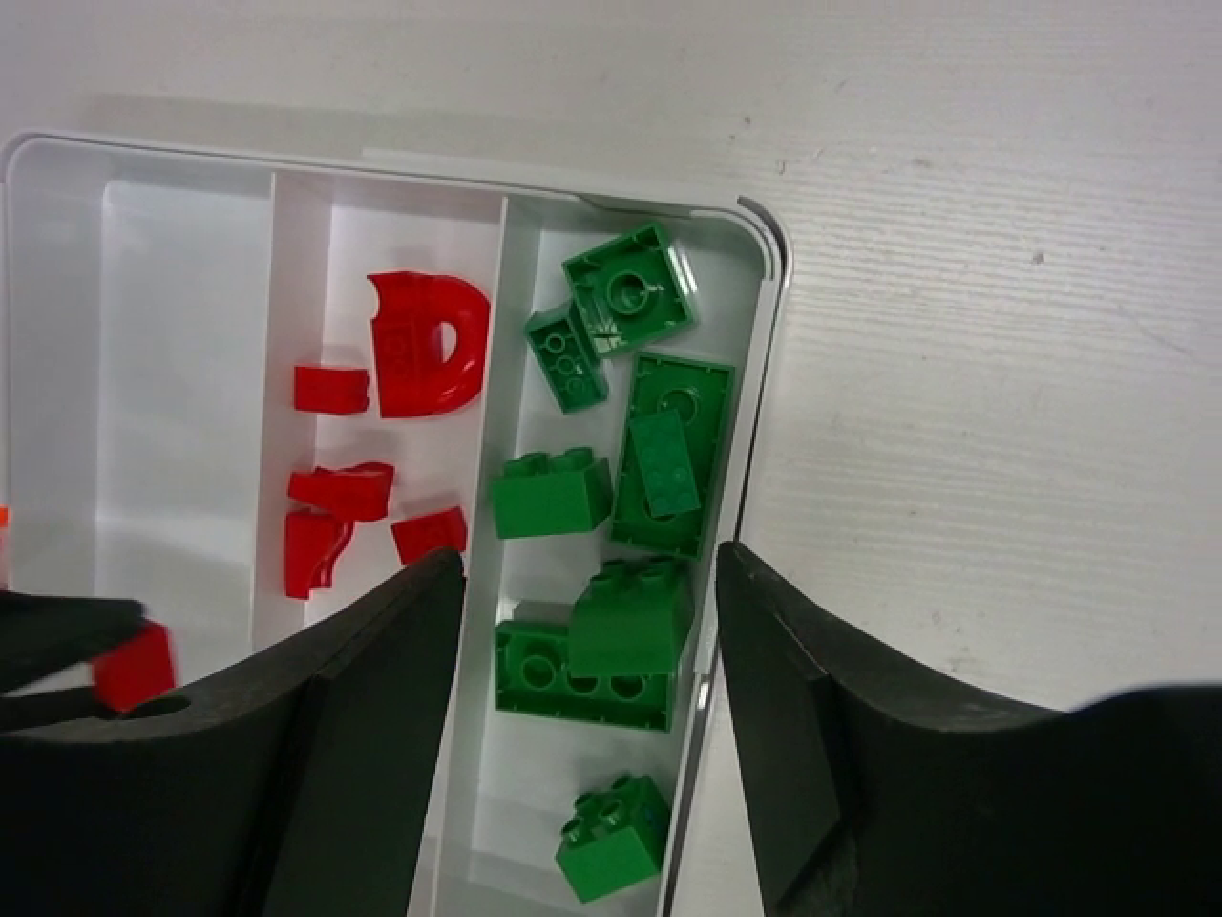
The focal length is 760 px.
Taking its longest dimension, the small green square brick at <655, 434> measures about 3.1 cm.
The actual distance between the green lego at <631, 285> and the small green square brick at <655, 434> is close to 4.7 cm.
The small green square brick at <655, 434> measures 1.5 cm across.
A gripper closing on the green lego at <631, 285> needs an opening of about 3.5 cm.
